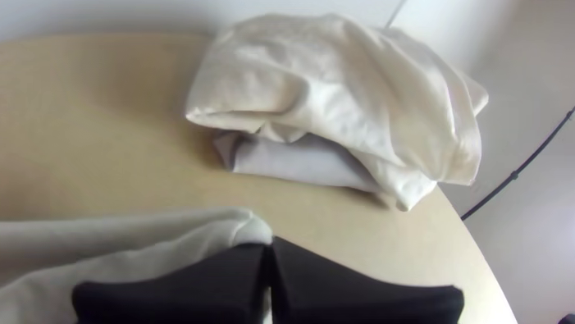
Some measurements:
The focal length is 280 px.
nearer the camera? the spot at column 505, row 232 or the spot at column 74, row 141 spot at column 74, row 141
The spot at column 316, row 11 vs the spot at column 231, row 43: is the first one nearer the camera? nope
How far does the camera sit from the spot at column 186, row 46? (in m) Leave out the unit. 0.338
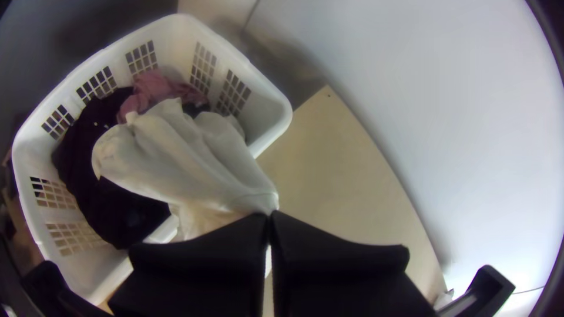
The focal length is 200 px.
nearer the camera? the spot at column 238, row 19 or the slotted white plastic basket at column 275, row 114 slotted white plastic basket at column 275, row 114
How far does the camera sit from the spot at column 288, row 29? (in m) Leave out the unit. 0.527
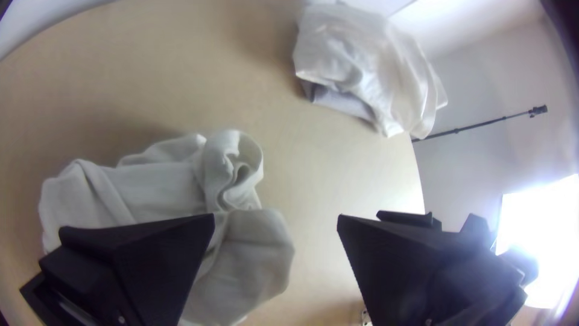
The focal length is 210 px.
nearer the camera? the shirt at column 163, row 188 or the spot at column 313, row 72 shirt at column 163, row 188
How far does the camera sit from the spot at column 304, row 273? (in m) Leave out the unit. 0.266
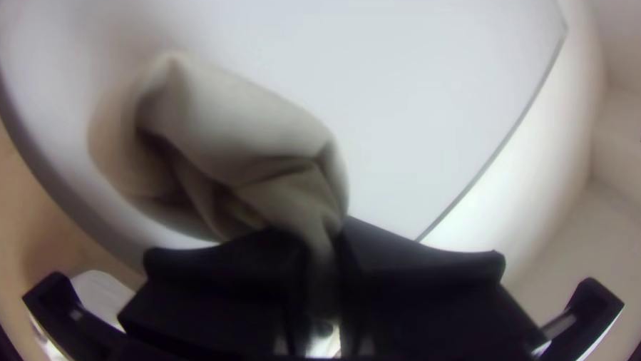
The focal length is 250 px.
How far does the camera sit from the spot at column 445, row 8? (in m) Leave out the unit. 0.325
